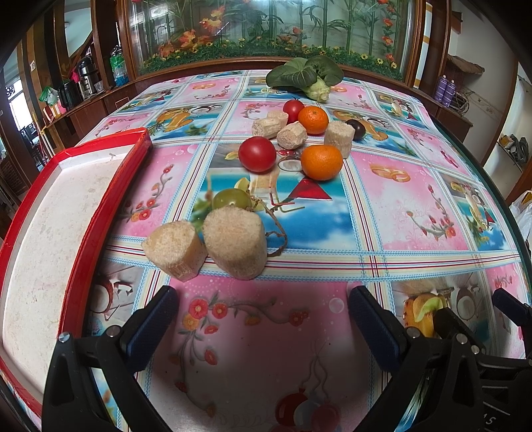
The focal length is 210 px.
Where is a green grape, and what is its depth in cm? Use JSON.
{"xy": [231, 198], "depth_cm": 12.4}
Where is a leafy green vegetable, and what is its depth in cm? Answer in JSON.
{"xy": [306, 78], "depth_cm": 27.3}
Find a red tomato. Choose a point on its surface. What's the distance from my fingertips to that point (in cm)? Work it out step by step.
Where the fingertips would meet: pixel (262, 282), depth ≈ 13.1 cm
Red tomato: pixel (257, 154), depth ≈ 15.6 cm
Ahead = object depth − fingertip depth = 15.6 − 13.1 = 2.5 cm
Right of the fingertips ≈ -0.4 cm
Down from the fingertips ≈ -9.5 cm
Straight-line distance = √(ahead² + right² + down²) = √(2.5² + (-0.4)² + (-9.5)²) = 9.8 cm
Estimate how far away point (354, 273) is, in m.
0.12
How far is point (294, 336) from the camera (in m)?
0.10
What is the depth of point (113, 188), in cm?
13.0
